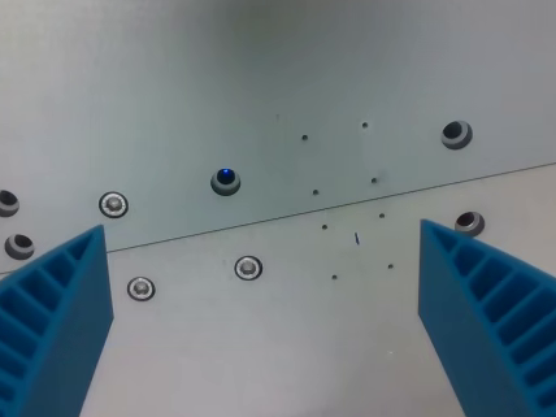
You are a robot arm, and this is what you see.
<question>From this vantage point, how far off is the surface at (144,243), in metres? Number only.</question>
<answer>0.486</answer>
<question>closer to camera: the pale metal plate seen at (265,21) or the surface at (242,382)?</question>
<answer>pale metal plate seen at (265,21)</answer>
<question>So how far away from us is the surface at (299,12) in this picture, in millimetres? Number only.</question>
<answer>434</answer>
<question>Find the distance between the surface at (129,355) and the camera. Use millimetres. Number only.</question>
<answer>517</answer>
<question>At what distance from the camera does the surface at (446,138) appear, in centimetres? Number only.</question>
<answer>46.9</answer>
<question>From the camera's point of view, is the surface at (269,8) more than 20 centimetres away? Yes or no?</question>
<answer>yes</answer>
